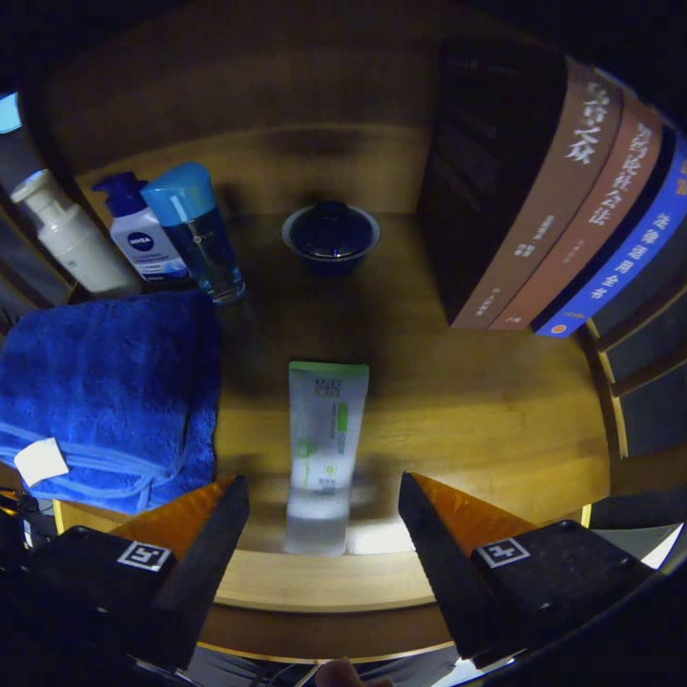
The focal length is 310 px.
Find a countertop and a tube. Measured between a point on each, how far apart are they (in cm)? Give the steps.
Countertop: pixel (469, 400), depth ~ 21.0 cm
Tube: pixel (323, 449), depth ~ 17.9 cm
Difference in the image plane ~ 11.0 cm
Depth difference = 21.0 - 17.9 = 3.1 cm
Distance = sqrt(difference in the image plane**2 + depth difference**2) = sqrt(11.0**2 + 3.1**2) = 11.4 cm
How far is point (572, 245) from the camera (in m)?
0.13
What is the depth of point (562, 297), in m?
0.18
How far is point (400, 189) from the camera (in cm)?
26.4
